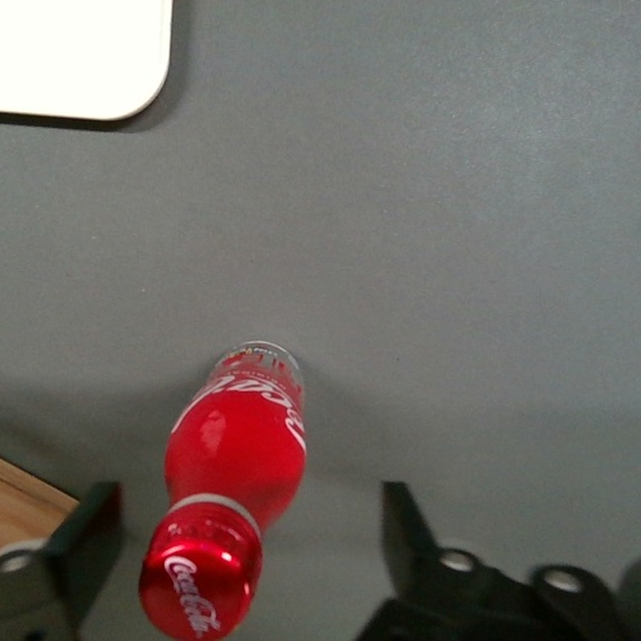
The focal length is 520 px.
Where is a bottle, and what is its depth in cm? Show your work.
Pixel: (237, 448)
Edges: (164, 467), (281, 514)
Size in pixels = √((281 − 164)² + (514 − 467)²) = 126 px
Actual size ≈ 4.4 cm
Depth = focal length × actual size ÷ size in pixels = 520 × 4.4 ÷ 126 = 18.2 cm
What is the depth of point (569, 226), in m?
0.286
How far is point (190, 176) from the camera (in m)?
0.285
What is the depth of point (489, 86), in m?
0.276
